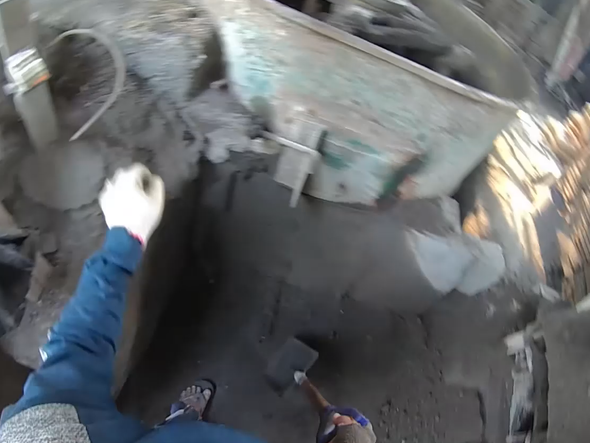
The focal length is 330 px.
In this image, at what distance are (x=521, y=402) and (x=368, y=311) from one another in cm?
110.0

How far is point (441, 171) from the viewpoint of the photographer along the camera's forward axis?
1100mm

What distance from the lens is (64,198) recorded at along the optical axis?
0.675m

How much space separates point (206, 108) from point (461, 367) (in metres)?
1.744

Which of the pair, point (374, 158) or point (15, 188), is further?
point (374, 158)

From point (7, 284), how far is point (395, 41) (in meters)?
1.321

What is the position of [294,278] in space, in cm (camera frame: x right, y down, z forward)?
(0.2, 26.4, 151.3)

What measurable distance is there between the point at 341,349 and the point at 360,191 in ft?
2.625

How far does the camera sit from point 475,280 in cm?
142.9

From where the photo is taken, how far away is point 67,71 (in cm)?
68.2

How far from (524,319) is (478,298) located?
0.373m

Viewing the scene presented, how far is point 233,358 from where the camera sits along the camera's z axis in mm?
1465

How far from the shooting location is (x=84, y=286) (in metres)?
0.384

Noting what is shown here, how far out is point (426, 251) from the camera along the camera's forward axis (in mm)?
1296

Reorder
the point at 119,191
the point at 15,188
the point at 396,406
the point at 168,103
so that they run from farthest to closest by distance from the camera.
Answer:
the point at 396,406
the point at 168,103
the point at 15,188
the point at 119,191

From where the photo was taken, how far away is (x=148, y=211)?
46.9cm

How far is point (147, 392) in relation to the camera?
3.834 feet

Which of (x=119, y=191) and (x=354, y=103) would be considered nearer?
(x=119, y=191)

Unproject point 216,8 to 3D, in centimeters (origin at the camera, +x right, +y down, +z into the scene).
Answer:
(-21.7, -64.4, 81.2)

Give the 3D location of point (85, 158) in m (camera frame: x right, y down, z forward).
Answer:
(-0.525, -0.163, 0.695)

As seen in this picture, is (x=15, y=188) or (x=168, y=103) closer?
(x=15, y=188)

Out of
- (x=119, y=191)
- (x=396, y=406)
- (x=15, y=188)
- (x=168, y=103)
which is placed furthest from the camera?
(x=396, y=406)

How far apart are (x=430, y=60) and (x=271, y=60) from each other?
2.547 feet
